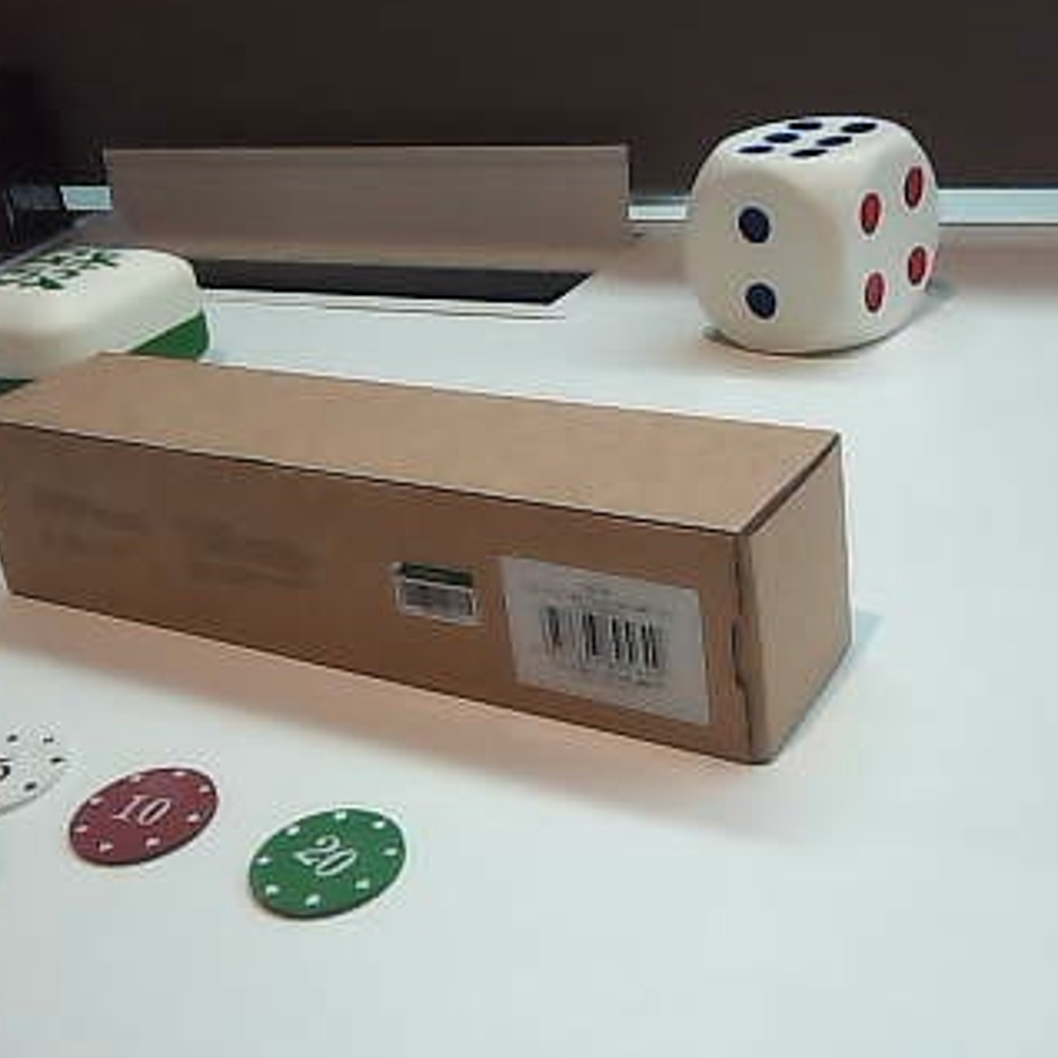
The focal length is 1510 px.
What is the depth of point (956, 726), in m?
0.388
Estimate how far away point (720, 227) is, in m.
0.630
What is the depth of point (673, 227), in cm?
82.1
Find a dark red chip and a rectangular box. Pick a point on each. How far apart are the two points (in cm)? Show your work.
Dark red chip: at (144, 813), depth ≈ 40.2 cm
Rectangular box: at (623, 570), depth ≈ 38.1 cm
Difference across the image ≈ 14.2 cm
Depth difference = 40.2 − 38.1 = 2.1 cm
Distance = √(difference across the image² + depth difference²) = √(14.2² + 2.1²) = 14.4 cm
